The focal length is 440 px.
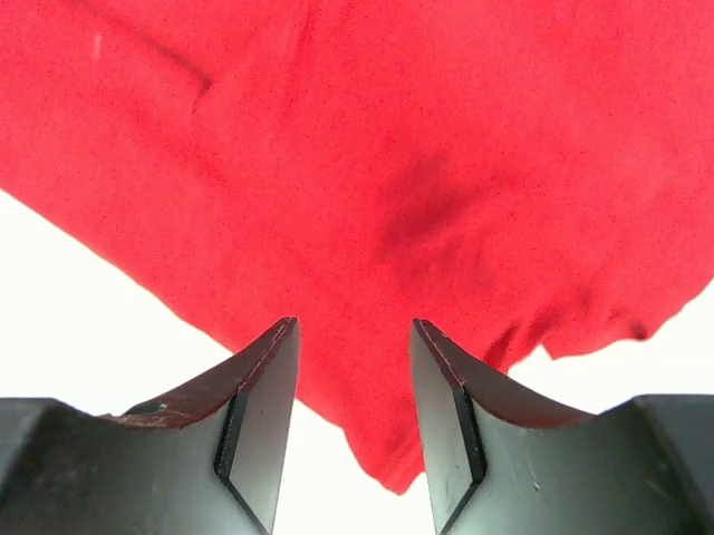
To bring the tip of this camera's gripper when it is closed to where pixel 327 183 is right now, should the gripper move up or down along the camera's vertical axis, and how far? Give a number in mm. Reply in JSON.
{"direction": "up", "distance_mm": 59}

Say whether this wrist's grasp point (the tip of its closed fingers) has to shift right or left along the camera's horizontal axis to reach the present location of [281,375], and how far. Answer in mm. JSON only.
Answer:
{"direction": "left", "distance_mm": 19}

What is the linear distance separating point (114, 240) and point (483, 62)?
18.5 centimetres

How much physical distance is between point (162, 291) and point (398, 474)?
191mm

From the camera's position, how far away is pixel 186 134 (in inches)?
7.37

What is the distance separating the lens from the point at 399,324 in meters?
0.249

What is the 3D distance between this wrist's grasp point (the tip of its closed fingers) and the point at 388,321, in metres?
0.100

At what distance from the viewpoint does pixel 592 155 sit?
0.215m

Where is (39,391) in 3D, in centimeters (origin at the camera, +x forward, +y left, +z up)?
(24.2, 17.4, -7.0)

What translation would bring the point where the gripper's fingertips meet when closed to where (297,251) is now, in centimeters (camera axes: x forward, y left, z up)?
(7.2, 2.8, 2.8)

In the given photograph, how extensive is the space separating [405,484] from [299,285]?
163mm

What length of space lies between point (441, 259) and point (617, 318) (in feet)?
0.403

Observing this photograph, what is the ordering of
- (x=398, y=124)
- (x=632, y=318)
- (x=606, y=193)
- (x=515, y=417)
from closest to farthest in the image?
(x=515, y=417) < (x=398, y=124) < (x=606, y=193) < (x=632, y=318)

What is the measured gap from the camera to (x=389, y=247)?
22.6 centimetres

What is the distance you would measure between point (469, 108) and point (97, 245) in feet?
0.600

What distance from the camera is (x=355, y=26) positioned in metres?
0.176

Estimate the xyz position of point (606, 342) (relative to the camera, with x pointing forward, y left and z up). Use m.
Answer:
(0.273, -0.159, -0.048)

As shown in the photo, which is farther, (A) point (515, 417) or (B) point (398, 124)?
(B) point (398, 124)

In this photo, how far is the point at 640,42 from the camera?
19.2cm

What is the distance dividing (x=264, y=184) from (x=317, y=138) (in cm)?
3.2

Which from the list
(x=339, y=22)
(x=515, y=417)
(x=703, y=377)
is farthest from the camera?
(x=703, y=377)

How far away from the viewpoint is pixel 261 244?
0.704 feet

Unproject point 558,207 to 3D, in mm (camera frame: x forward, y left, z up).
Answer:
(225, -105, 30)

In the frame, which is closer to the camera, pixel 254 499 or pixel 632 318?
pixel 254 499

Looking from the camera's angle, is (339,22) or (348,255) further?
(348,255)

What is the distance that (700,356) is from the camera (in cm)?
28.7

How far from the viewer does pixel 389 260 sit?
229 mm
